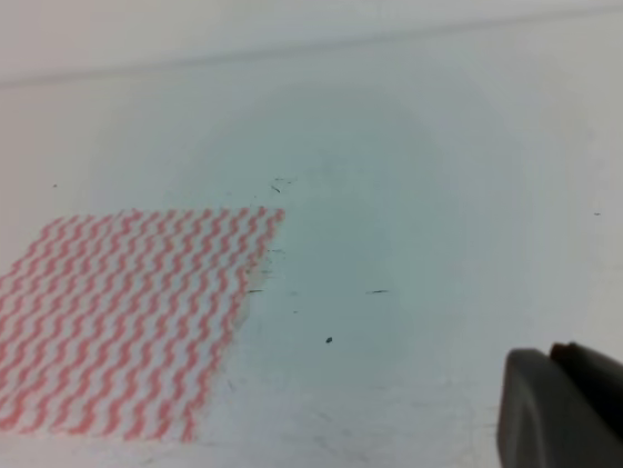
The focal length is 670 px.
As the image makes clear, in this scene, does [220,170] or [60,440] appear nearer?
[60,440]

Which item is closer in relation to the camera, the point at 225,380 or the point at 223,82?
the point at 225,380

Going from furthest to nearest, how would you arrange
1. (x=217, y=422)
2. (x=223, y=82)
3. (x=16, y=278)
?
(x=223, y=82) → (x=16, y=278) → (x=217, y=422)

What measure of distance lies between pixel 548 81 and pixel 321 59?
199 millimetres

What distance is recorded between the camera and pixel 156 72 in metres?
0.658

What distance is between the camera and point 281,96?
0.562 metres

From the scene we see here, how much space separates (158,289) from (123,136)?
8.34 inches

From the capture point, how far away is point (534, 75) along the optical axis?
1.675 feet

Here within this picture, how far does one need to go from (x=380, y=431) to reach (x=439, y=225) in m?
0.144

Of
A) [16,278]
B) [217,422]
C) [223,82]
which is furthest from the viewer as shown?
[223,82]

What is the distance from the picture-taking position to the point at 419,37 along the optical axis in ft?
1.985

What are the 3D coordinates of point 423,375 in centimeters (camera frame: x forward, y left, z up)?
(30.5, -5.1, -6.4)

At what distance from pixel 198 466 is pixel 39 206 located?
0.281 meters

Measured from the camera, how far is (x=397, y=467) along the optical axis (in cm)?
27.0

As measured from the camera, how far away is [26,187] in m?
0.517

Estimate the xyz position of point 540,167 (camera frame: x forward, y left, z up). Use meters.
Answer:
(0.416, -0.137, 0.040)

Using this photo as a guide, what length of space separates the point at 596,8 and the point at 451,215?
302 millimetres

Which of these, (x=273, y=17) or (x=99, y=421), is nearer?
(x=99, y=421)

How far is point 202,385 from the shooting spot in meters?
0.322

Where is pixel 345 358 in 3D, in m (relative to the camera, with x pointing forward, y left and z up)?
(0.321, -0.016, -0.059)

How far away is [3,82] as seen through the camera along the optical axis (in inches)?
27.81

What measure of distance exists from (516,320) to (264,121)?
0.912 ft

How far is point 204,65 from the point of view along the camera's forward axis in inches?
25.60
